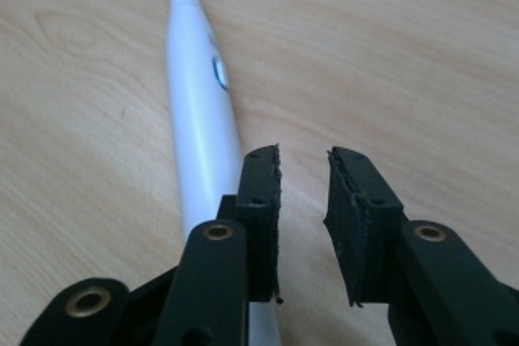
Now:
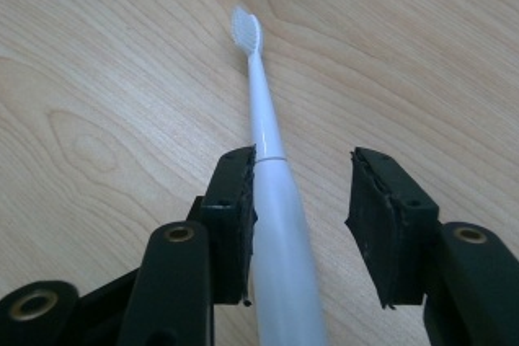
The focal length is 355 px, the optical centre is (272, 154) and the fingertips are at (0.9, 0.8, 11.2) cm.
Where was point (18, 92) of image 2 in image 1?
[11, 5]
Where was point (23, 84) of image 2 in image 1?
out of view
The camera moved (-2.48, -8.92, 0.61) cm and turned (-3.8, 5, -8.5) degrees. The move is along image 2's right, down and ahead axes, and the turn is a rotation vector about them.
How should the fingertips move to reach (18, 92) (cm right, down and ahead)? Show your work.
Same point in image 1: (11, 5)
Lens distortion: small
Corrected for the turn = (11, 5) rotated by (3.8, -5, 8.5) degrees = (-21, -79)
Shift in y = -79 − 92 = -171 px
Pixels from centre = -79 − 154 = -233 px
Depth = (focal length × move down − pixels from centre × move ahead) / shift = (355 × (-8.92) − (-233) × 0.61) / (-171) = (-3166.6 − (-142.13)) / (-171) = -3024.47 / (-171) = 17.7 cm
Right of the camera = (x − centre x) × depth / focal length = (18 − 272) × 17.7 / 355 = -12.7 cm
Down from the camera = (y − centre y) × depth / focal length = (92 − 154) × 17.7 / 355 = -3.1 cm
Offset = (right, down, depth) − fingertips = (-12.7, -3.1, 17.7) − (0.9, 0.8, 11.2) = (-13.6, -3.9, 6.5) cm
If I closed now, would that point be between the fingertips? no
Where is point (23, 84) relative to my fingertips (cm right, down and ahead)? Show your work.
Same point in image 1: out of view, so can't triangulate
Depth ≈ 17.5 cm
Right of the camera = (x − centre x) × depth / focal length = (23 − 272) × 17.5 / 355 = -12.3 cm
Down from the camera = (y − centre y) × depth / focal length = (84 − 154) × 17.5 / 355 = -3.5 cm
Offset = (right, down, depth) − fingertips = (-12.3, -3.5, 17.5) − (0.9, 0.8, 11.2) = (-13.2, -4.3, 6.3) cm
If I closed now, would that point be between the fingertips? no
